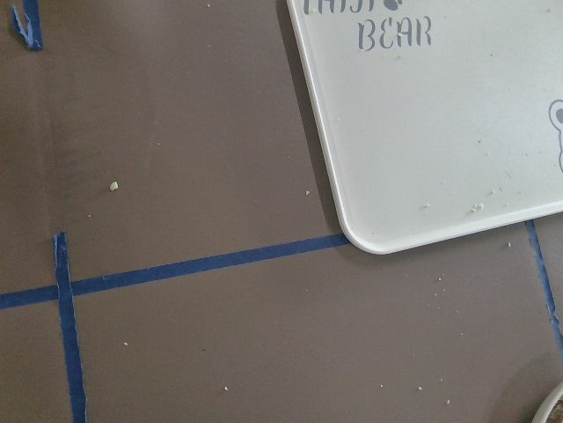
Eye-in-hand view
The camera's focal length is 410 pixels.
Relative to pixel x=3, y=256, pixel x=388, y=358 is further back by 5.8 cm.
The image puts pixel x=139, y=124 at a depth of 30.3 cm.
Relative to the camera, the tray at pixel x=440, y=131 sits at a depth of 37.0 cm.
